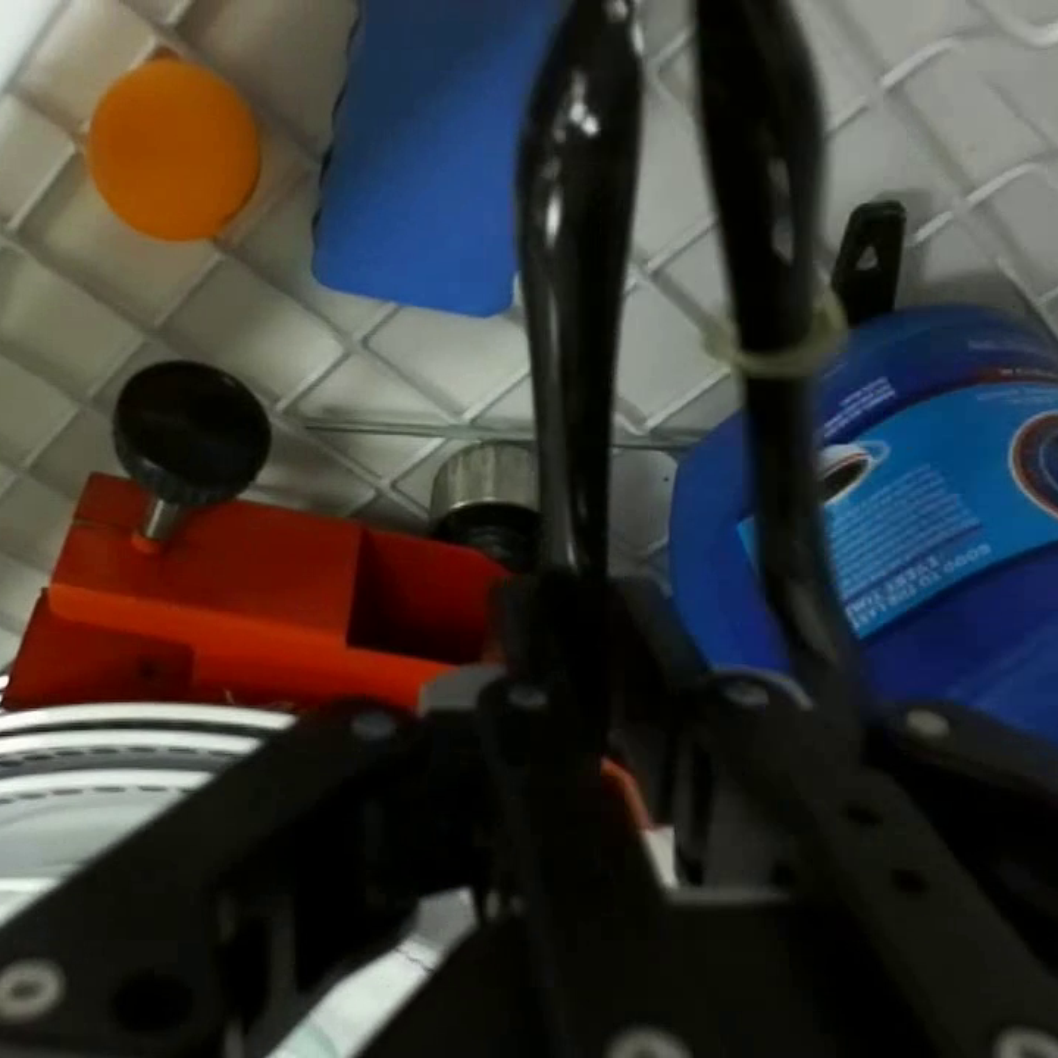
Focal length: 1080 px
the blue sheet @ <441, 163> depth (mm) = 241
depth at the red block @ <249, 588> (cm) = 28.9
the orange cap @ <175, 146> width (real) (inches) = 1.6
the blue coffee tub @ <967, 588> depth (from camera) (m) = 0.221
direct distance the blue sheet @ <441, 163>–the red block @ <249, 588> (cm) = 11.9
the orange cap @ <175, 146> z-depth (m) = 0.252
